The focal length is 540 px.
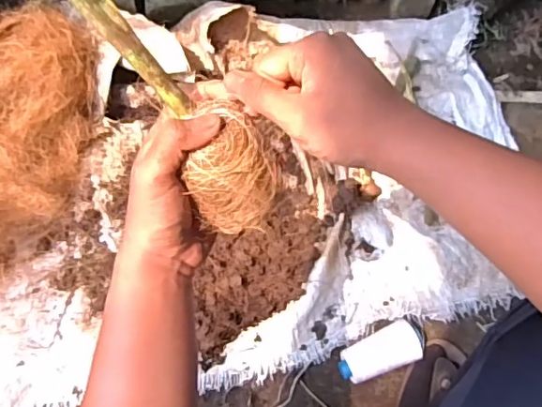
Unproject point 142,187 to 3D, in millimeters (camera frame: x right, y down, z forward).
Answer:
(-85, -11, 354)

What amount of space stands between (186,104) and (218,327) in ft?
1.42

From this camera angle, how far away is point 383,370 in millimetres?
721

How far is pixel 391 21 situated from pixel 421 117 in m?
0.67

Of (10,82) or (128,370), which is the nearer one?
(128,370)

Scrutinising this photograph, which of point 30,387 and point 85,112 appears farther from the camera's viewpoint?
point 85,112

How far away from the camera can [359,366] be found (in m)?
0.73

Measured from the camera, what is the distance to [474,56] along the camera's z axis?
3.130 ft

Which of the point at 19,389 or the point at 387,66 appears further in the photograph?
the point at 387,66

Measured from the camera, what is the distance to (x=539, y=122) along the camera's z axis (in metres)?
0.95

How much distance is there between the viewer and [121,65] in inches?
33.98

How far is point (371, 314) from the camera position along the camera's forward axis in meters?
0.78

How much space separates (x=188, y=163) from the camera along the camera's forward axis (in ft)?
1.18

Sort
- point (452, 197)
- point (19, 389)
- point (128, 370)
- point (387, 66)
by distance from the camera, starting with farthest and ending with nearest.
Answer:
point (387, 66) > point (19, 389) > point (128, 370) > point (452, 197)

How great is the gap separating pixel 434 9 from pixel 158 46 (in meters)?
0.50

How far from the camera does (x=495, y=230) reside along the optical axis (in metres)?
0.31

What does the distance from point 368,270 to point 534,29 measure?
1.835ft

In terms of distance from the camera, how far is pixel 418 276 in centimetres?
81.1

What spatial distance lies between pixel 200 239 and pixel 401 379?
1.551ft

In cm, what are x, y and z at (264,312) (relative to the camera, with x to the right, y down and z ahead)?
(-0.9, 15.6, 76.7)

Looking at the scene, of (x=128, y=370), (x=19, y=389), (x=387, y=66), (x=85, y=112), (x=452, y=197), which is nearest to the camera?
(x=452, y=197)

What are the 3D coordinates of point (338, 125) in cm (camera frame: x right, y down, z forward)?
(4.2, -5.0, 34.0)

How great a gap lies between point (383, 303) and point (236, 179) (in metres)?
0.48
